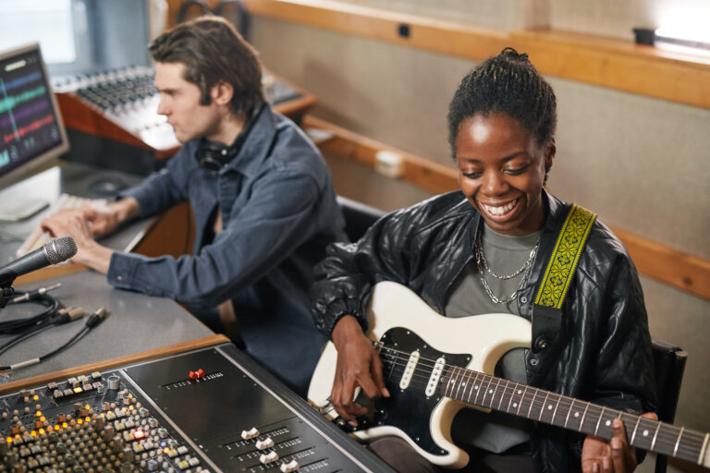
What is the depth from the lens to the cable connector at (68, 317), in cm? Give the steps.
Opposite edges: (52, 319), (84, 311)
Real span parallel to the image plane ≈ 7.6 cm
Span in pixels = √((84 - 52)² + (319 - 311)²) = 33 px
Focal length ≈ 740 px
Distance = focal length × real span / span in pixels = 740 × 7.6 / 33 = 170.4 cm
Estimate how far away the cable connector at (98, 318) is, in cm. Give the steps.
Opposite edges: (85, 326), (107, 309)
Real span parallel to the image plane ≈ 6.3 cm
Span in pixels = √((107 - 85)² + (326 - 309)²) = 28 px
Distance = focal length × real span / span in pixels = 740 × 6.3 / 28 = 166.5 cm
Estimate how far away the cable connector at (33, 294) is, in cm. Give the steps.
Opposite edges: (11, 302), (61, 284)
Real span parallel to the image plane ≈ 12.7 cm
Span in pixels = √((61 - 11)² + (302 - 284)²) = 53 px
Distance = focal length × real span / span in pixels = 740 × 12.7 / 53 = 177.3 cm
